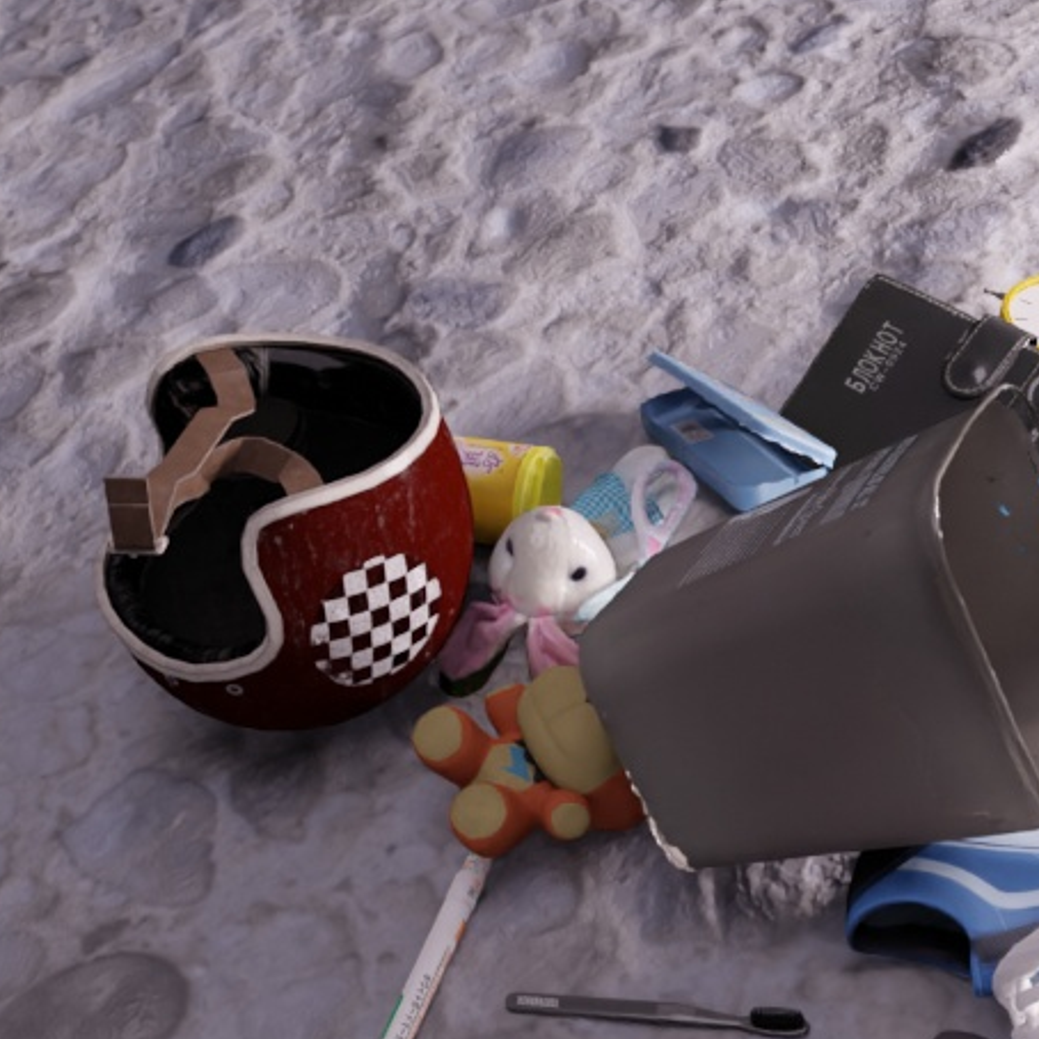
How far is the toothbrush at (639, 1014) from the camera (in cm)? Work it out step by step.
Opposite edges: (506, 997), (811, 1025)
Actual span parallel to the image plane ≈ 16.3 cm
Span in pixels = √((811 − 506)² + (1025 − 997)²) = 306 px
Focal length ≈ 2100 px
Depth = focal length × actual span / span in pixels = 2100 × 16.3 / 306 = 111.9 cm
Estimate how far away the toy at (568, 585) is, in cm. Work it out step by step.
Opposite edges: (651, 443), (457, 697)
Actual span parallel to the image plane ≈ 19.5 cm
Span in pixels = √((651 − 457)² + (697 − 443)²) = 320 px
Depth = focal length × actual span / span in pixels = 2100 × 19.5 / 320 = 128.0 cm
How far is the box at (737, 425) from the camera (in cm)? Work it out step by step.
Opposite edges: (649, 353), (835, 466)
Actual span parallel to the image plane ≈ 13.6 cm
Span in pixels = √((835 − 649)² + (466 − 353)²) = 218 px
Depth = focal length × actual span / span in pixels = 2100 × 13.6 / 218 = 131.0 cm
